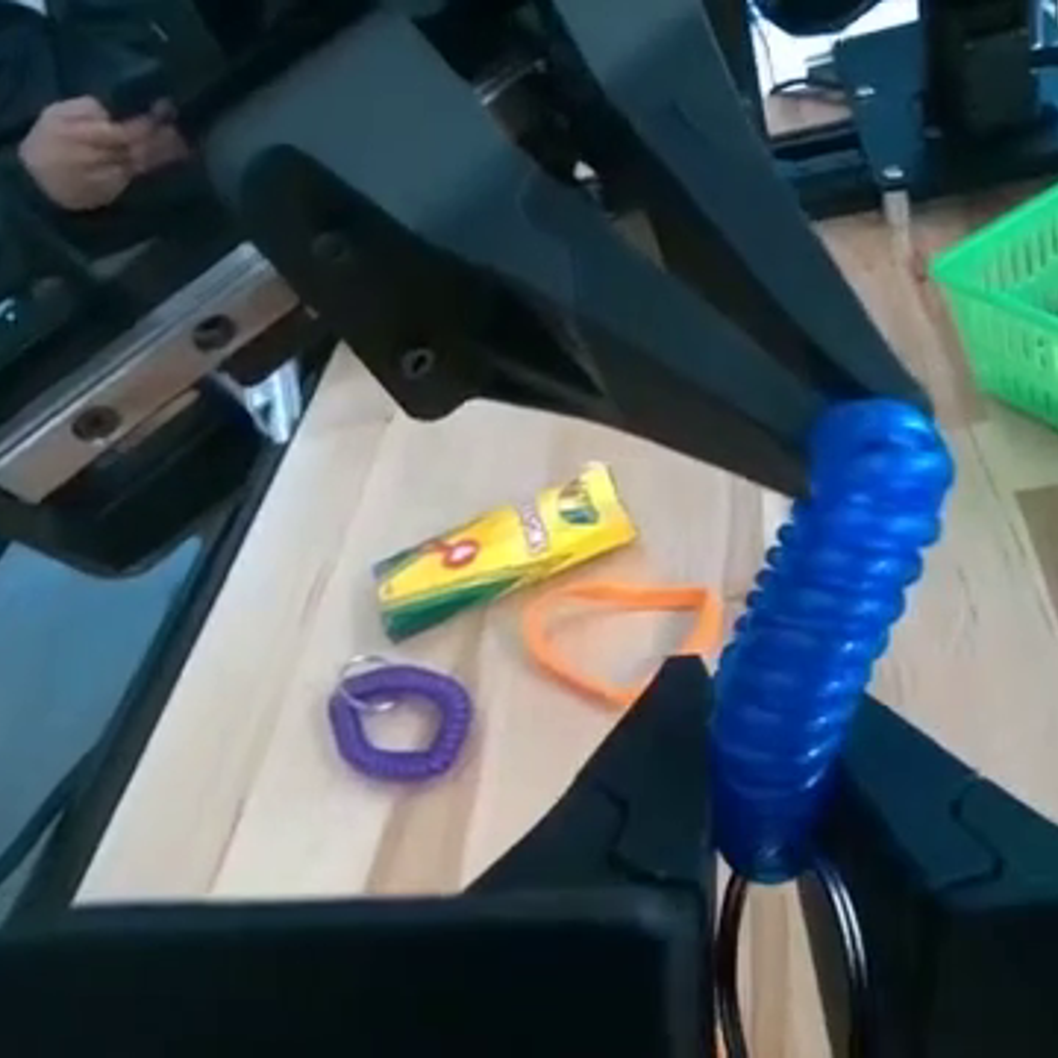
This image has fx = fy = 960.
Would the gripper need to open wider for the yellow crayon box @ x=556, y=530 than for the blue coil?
Yes.
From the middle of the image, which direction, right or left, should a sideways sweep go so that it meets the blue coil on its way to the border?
Right.
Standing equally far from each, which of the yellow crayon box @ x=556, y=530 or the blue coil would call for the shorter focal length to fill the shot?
The yellow crayon box.
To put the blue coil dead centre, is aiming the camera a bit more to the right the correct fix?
Yes.
